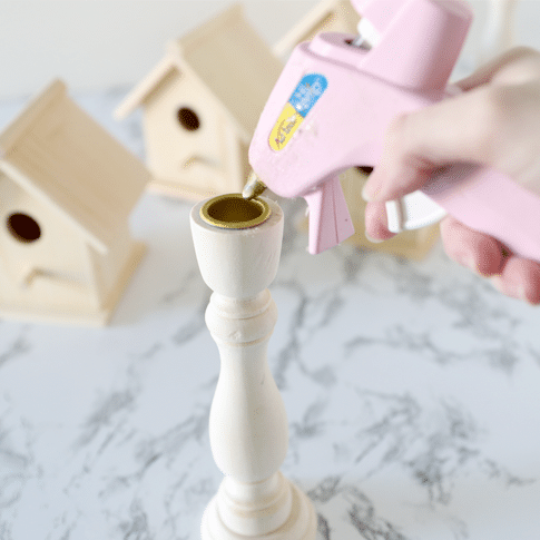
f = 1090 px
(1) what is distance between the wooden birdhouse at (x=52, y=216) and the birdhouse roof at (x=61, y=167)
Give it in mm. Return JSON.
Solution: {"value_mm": 27}
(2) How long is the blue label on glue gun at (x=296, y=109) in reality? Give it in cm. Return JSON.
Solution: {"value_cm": 3.1}
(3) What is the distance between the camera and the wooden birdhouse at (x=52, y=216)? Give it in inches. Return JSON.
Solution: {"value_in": 21.8}
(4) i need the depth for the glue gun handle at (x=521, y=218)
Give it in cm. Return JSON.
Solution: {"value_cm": 37.4}
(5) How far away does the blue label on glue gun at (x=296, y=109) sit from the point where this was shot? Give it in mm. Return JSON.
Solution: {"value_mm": 389}
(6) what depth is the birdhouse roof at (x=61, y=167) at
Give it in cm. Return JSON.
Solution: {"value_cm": 56.3}
